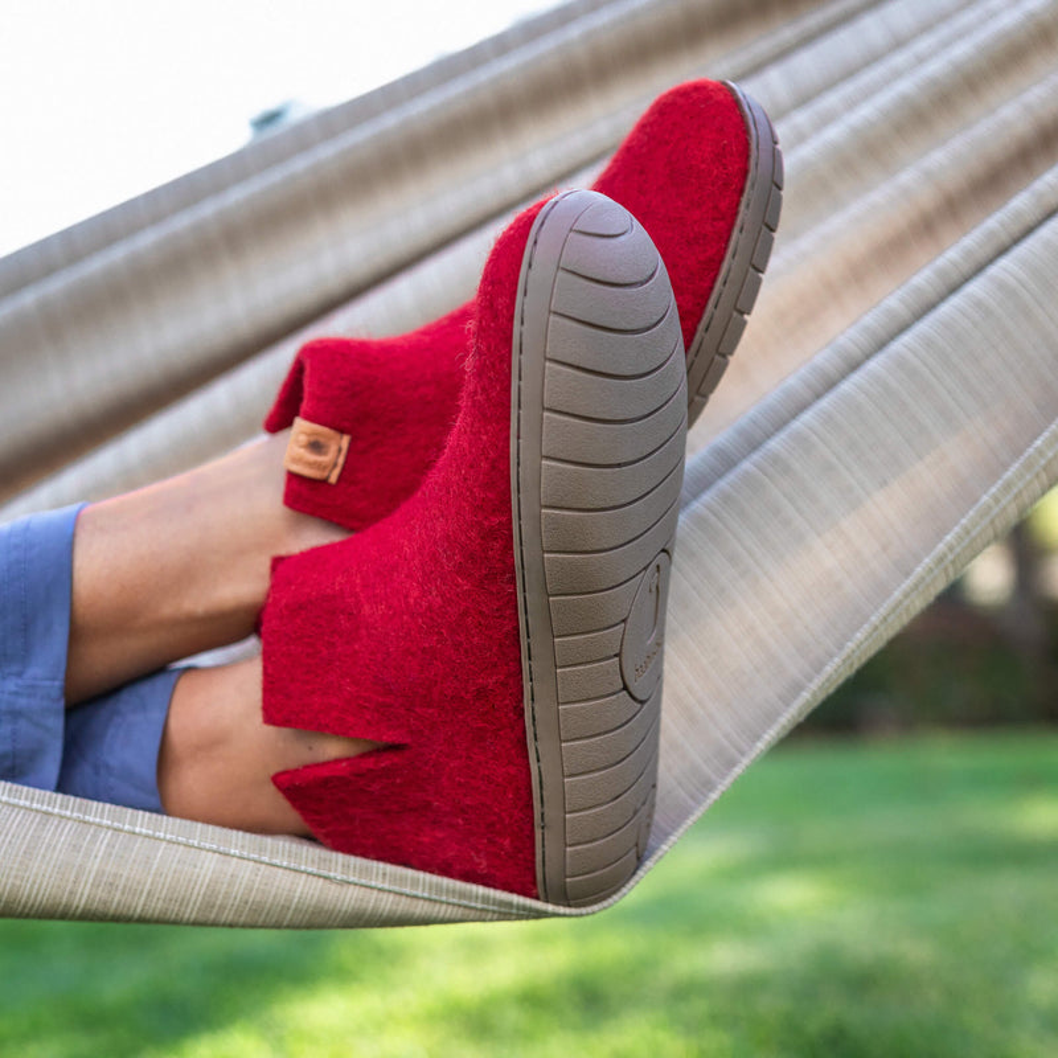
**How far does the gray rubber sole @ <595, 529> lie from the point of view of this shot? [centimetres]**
63.8 cm

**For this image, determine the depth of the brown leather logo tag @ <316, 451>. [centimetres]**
75.3 cm

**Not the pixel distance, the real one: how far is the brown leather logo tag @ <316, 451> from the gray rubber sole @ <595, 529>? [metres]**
0.164 m

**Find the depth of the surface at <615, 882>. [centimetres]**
73.5 cm

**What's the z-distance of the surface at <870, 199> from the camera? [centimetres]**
98.0 cm

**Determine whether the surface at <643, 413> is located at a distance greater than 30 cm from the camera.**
yes

